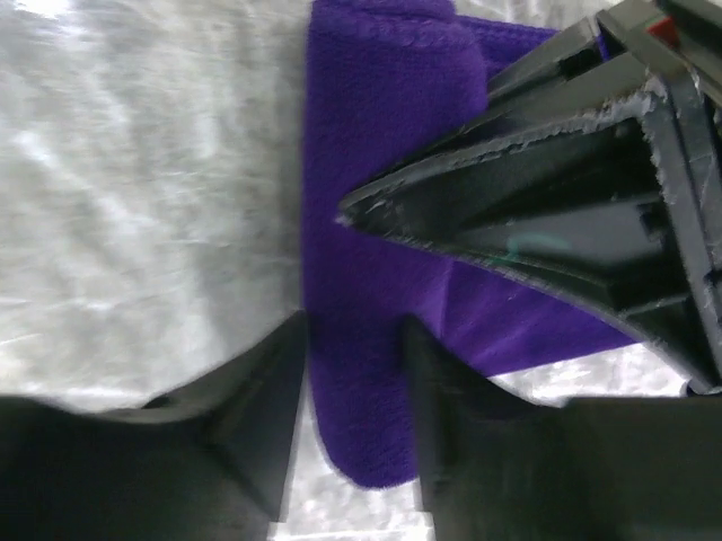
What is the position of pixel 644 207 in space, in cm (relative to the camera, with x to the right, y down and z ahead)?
(6.4, -1.4, 10.3)

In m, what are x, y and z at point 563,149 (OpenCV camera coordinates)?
(0.045, -0.027, 0.102)

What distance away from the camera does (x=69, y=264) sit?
0.140 metres

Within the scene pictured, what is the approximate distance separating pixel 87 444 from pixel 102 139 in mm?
116

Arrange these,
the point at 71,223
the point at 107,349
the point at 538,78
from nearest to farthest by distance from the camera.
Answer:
the point at 538,78 < the point at 71,223 < the point at 107,349

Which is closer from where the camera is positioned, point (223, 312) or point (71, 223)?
point (71, 223)

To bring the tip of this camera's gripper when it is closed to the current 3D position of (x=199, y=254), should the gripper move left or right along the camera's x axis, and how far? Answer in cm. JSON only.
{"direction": "left", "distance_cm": 5.4}

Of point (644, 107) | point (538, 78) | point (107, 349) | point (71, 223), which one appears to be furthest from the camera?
point (107, 349)

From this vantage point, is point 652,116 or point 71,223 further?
point 71,223

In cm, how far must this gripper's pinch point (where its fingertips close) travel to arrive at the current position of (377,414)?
3.2

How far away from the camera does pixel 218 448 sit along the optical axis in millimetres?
63

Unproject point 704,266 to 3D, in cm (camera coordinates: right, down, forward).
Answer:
(7.6, 0.0, 9.9)

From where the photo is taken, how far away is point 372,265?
0.444 feet

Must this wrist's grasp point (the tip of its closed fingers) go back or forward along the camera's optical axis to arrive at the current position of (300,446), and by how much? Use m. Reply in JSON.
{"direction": "forward", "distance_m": 0.057}

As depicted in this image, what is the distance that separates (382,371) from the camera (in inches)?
5.78

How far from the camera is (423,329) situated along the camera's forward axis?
124 millimetres

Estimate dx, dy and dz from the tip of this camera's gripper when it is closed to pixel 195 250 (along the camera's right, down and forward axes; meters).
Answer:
(-0.054, -0.024, 0.002)

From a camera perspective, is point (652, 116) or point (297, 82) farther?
point (297, 82)

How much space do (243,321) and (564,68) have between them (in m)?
0.134

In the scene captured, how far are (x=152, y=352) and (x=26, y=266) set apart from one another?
1.92 inches

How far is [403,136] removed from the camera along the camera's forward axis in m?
0.118

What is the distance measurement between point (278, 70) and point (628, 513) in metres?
0.140

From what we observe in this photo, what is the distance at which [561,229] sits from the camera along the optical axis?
0.374ft

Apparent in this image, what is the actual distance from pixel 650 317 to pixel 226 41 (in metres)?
0.142

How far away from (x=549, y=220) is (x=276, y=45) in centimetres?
9.4

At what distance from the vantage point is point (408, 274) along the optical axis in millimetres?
137

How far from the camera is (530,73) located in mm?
115
